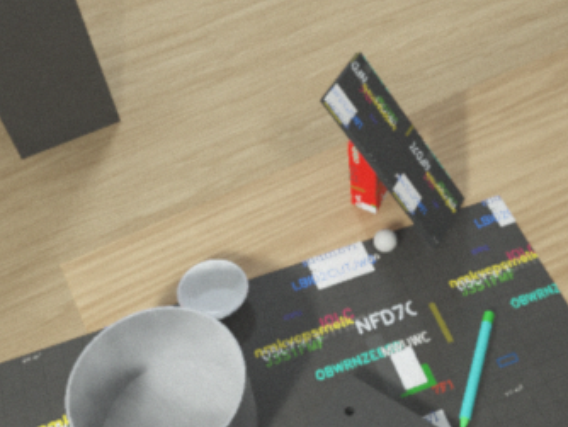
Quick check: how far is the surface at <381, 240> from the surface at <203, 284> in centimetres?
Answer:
21
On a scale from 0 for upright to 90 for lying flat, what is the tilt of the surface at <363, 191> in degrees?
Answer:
0
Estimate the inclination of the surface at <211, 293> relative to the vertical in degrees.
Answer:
89
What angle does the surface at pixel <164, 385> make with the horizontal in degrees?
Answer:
0
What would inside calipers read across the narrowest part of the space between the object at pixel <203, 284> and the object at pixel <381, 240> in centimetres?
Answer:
16
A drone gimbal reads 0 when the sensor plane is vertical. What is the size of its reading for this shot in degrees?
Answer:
52
